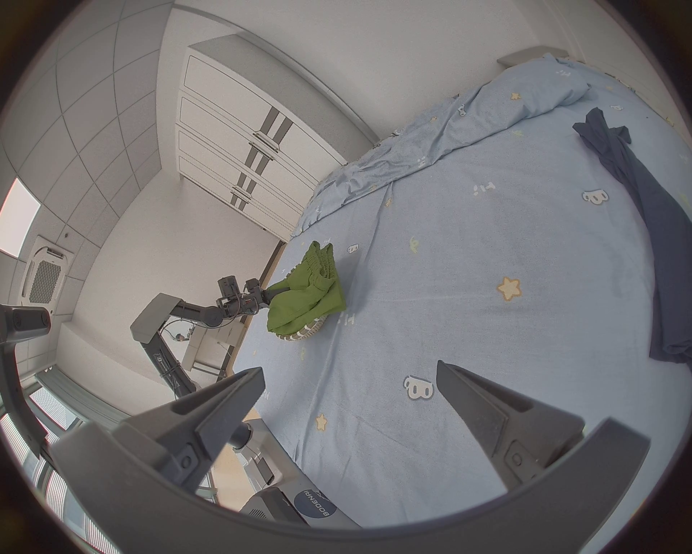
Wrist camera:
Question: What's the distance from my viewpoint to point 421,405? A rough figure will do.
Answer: 0.23 meters

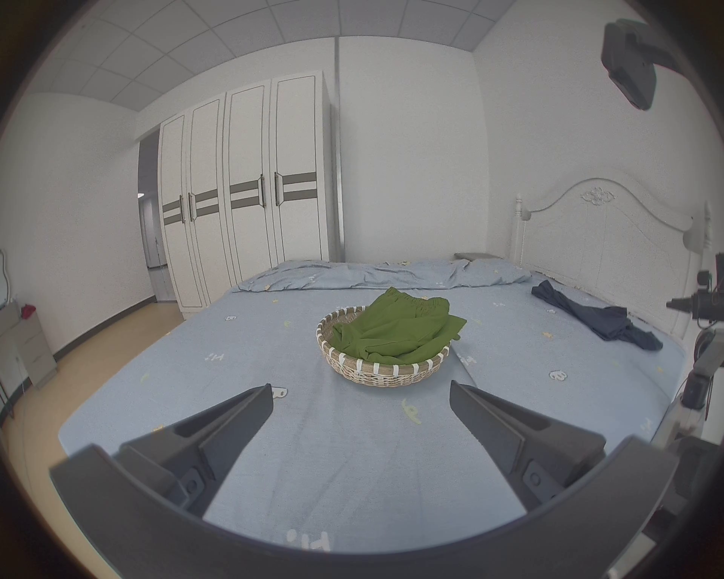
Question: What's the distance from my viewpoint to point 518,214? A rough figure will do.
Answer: 1.26 meters

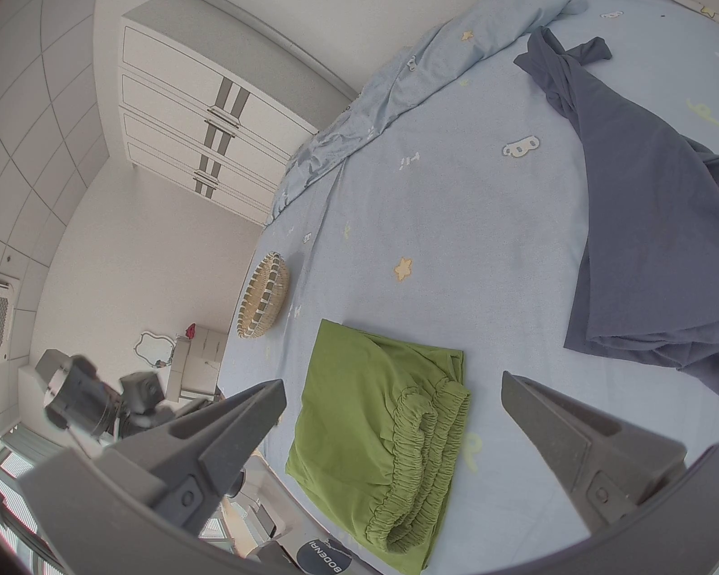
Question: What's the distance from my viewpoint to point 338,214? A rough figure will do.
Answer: 0.59 meters

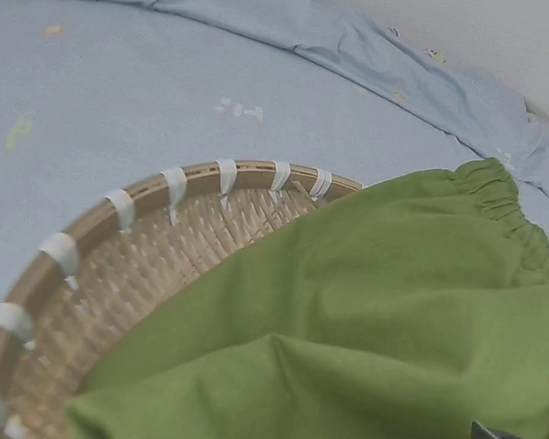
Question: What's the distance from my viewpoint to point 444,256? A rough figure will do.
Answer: 0.11 meters

